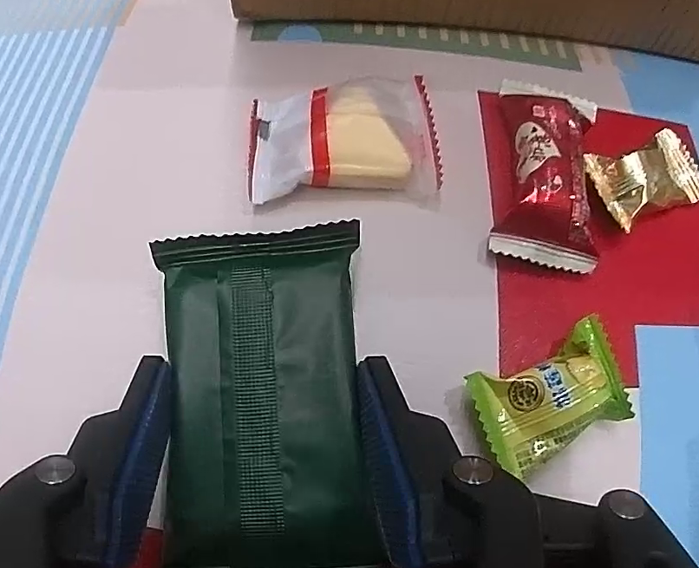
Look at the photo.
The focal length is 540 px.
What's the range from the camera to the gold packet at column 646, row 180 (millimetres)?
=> I'd say 157 millimetres.
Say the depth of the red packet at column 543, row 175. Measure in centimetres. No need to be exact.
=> Close to 15 centimetres.
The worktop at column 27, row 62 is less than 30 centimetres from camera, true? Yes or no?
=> Yes
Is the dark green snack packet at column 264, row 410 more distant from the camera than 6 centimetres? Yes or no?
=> Yes
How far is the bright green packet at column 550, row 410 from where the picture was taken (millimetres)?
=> Close to 128 millimetres.
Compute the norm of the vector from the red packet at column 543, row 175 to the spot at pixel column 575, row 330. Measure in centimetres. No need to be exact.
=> About 5 centimetres, straight-line.
